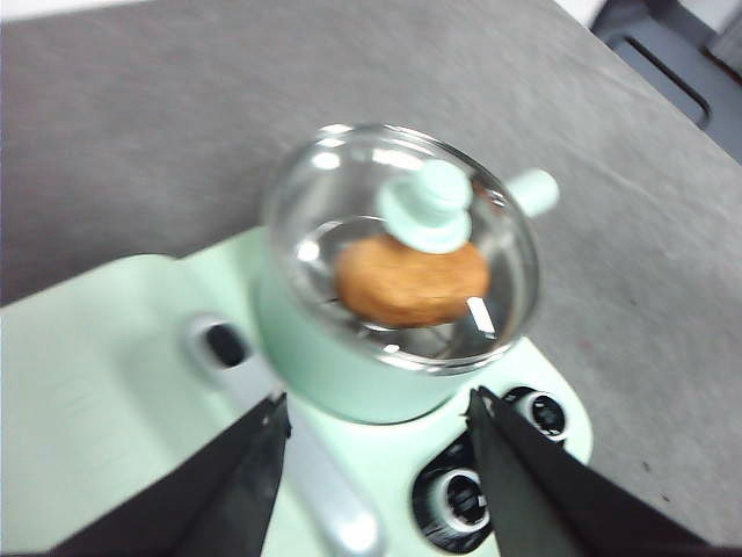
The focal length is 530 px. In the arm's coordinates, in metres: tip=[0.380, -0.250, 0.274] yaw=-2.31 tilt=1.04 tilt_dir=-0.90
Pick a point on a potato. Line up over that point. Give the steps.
Potato: at (410, 282)
Where the gripper would land: (295, 548)
Gap right in the image ≈ 0.044 m
Gap up in the image ≈ 0.120 m
Image right, in the arm's axes = (cos(yaw), sin(yaw)) = (cos(-2.31), sin(-2.31)) = (-0.674, -0.739)
Image up, in the arm's axes = (-sin(yaw), cos(yaw)) = (0.739, -0.674)
Move = gap right × image right + gap up × image up = 0.044 × (-0.674, -0.739) + 0.120 × (0.739, -0.674) = (0.059, -0.113) m
Goal = tip + move = (0.380, -0.250) + (0.059, -0.113) = (0.439, -0.363) m
Length of the move = √(0.059² + (-0.113)²) = 0.127 m
Already lined up (within 0.02 m)? 0.127 ≥ 0.02, so no
